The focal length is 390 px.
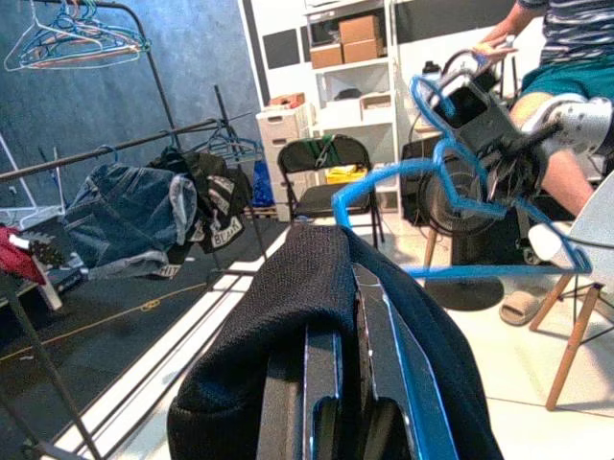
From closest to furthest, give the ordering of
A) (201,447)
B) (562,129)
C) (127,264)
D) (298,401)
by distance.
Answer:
1. (298,401)
2. (201,447)
3. (562,129)
4. (127,264)

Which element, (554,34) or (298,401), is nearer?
(298,401)

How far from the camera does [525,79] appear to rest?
1.256 meters

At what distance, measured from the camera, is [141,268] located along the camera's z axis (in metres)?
1.134

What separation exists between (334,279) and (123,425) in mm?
1443

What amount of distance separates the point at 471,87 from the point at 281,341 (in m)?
0.350

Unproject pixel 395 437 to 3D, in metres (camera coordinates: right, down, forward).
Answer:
(0.014, 0.034, 0.062)

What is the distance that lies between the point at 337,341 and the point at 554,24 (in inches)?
56.50

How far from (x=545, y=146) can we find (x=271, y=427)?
0.431 metres

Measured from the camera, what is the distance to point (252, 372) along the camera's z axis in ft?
0.256

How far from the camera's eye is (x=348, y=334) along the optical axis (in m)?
0.075

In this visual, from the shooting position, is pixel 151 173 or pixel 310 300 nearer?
pixel 310 300

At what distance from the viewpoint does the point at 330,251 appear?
0.346 ft

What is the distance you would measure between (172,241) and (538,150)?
38.84 inches

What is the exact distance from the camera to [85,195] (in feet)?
3.407

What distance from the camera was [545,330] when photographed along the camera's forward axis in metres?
1.358

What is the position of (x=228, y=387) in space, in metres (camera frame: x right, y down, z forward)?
(-0.016, 0.033, 0.079)

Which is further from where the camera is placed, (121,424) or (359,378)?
(121,424)

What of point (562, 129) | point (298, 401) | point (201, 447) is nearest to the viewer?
point (298, 401)

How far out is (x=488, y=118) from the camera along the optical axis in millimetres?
362

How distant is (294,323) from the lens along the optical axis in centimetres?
7.4

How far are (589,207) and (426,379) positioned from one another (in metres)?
0.952

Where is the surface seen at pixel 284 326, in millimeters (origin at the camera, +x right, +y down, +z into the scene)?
(-5, 19, 74)
